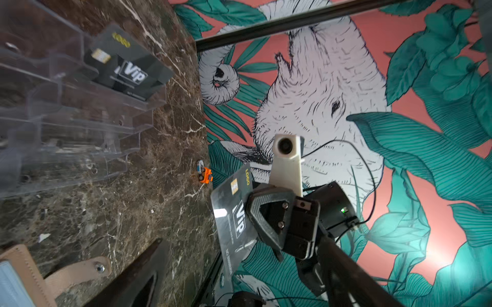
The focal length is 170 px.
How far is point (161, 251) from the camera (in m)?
0.09
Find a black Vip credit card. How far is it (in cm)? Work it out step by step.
Location: (134, 73)
Opposite edges: (90, 44), (151, 95)
Size in the image = √((151 − 90)² + (95 − 44)²) = 80 px
Actual size ≈ 7.8 cm
Depth = focal length × actual size / size in the image = 170 × 7.8 / 80 = 16.6 cm
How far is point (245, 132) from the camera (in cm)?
68.5
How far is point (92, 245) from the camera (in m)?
0.20
